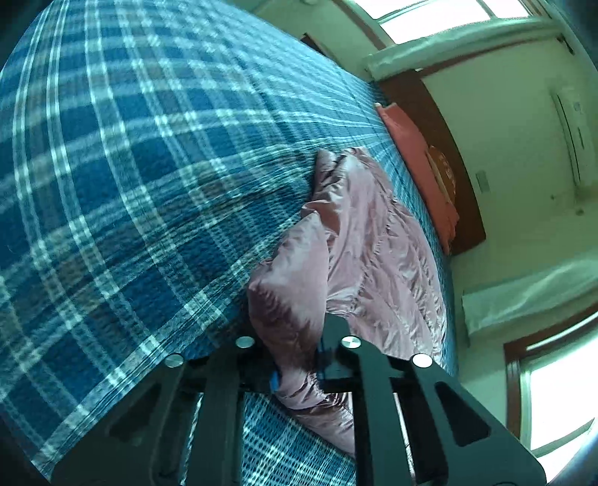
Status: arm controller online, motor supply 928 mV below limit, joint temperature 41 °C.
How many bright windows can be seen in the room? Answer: There are two bright windows.
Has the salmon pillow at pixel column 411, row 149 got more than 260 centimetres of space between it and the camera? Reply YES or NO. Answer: NO
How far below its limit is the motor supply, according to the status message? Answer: The motor supply is 928 mV below its limit.
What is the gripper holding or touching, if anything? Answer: Shiny pinkish quilted fabric
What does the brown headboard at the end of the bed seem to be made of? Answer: Wood
